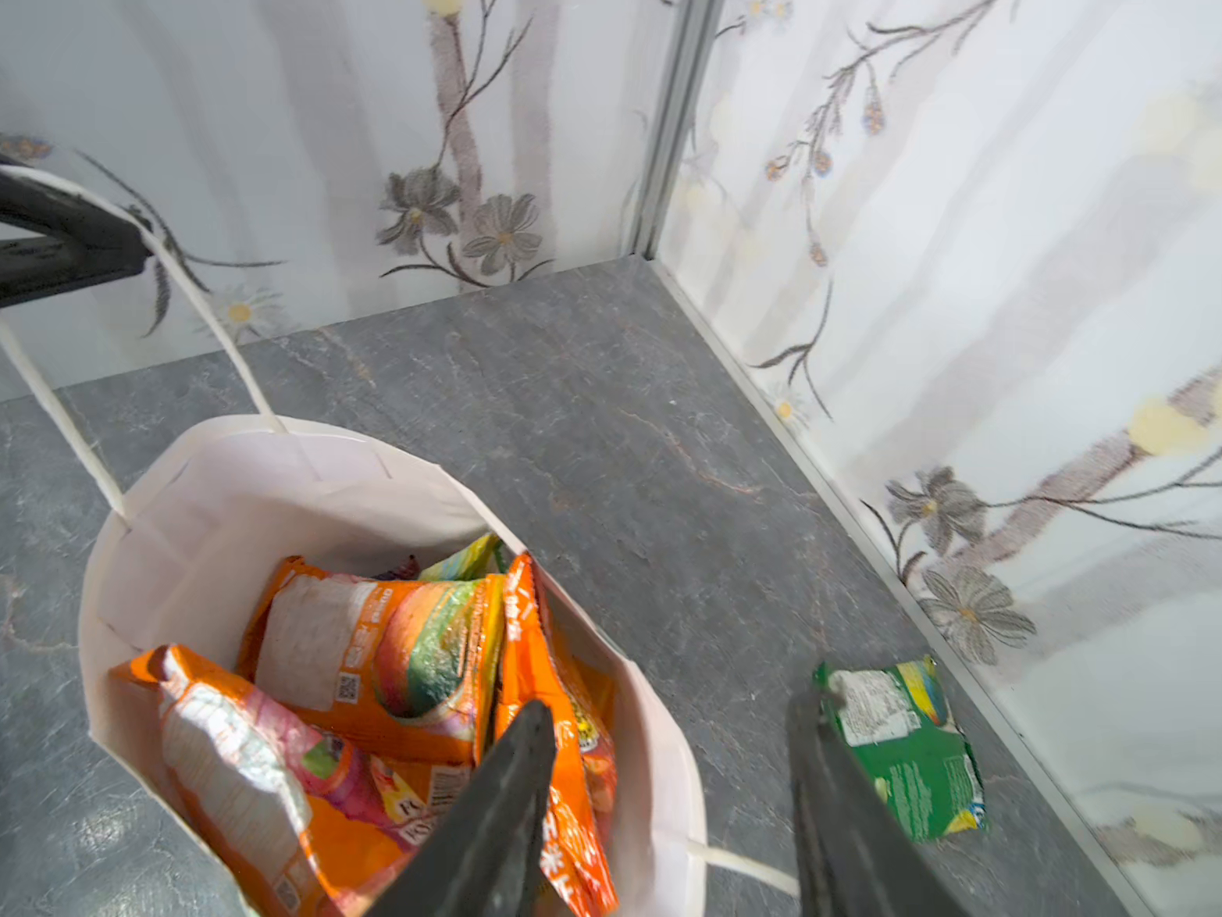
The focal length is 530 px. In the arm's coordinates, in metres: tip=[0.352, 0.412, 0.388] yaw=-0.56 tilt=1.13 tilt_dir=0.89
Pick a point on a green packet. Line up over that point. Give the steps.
Green packet: at (899, 729)
Where the gripper would land: (572, 804)
Gap right in the picture: about 0.288 m
Gap up in the picture: about 0.064 m
Picture right, in the arm's axes = (cos(yaw), sin(yaw)) = (cos(-0.56), sin(-0.56)) = (0.847, -0.531)
Picture up, in the arm's axes = (-sin(yaw), cos(yaw)) = (0.531, 0.847)
Move = gap right * picture right + gap up * picture up = 0.288 * (0.847, -0.531) + 0.064 * (0.531, 0.847) = (0.278, -0.099) m
Target = tip + move = (0.352, 0.412) + (0.278, -0.099) = (0.630, 0.313) m
Distance to move = sqrt(0.278^2 + (-0.099)^2) = 0.295 m
Already lined up (within 0.02 m)? 0.295 >= 0.02, so no
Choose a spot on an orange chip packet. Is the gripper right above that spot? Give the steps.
Orange chip packet: at (576, 869)
Where the gripper would land: (572, 804)
Gap right in the picture: about 0.003 m
Gap up in the picture: about -0.020 m
Picture right, in the arm's axes = (cos(yaw), sin(yaw)) = (cos(-0.56), sin(-0.56)) = (0.847, -0.531)
Picture up, in the arm's axes = (-sin(yaw), cos(yaw)) = (0.531, 0.847)
Move = gap right * picture right + gap up * picture up = 0.003 * (0.847, -0.531) + (-0.020) * (0.531, 0.847) = (-0.008, -0.019) m
Target = tip + move = (0.352, 0.412) + (-0.008, -0.019) = (0.344, 0.393) m
Distance to move = sqrt((-0.008)^2 + (-0.019)^2) = 0.021 m
Lined up (within 0.02 m)? 0.021 >= 0.02, so no
